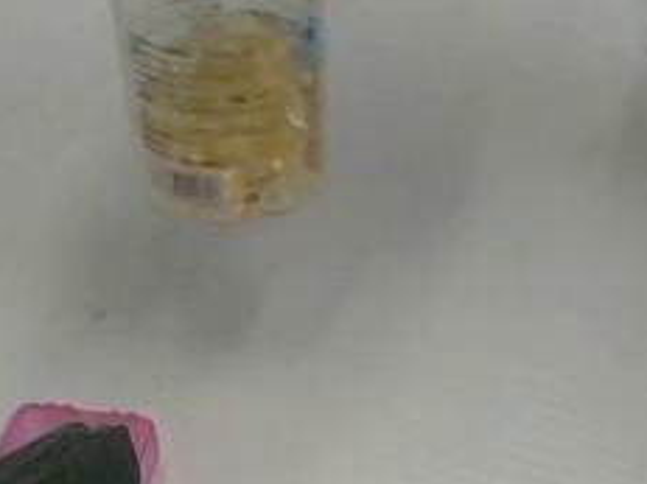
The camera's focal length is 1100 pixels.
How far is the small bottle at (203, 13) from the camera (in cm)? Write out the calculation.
True size ~ 4.6 cm
Edge pixels: (117, 17), (318, 9)
Size in the image = sqrt((318 - 117)**2 + (17 - 9)**2) = 201 px
Distance from the camera = focal length * true size / size in the image = 1100 * 4.6 / 201 = 25.2 cm
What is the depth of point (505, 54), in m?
0.439
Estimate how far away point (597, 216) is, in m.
0.380
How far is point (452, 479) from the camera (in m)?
0.310
